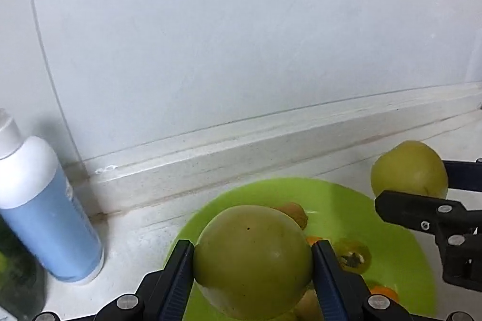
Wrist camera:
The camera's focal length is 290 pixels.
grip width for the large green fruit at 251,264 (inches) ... 1.7
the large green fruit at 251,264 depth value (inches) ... 3.7
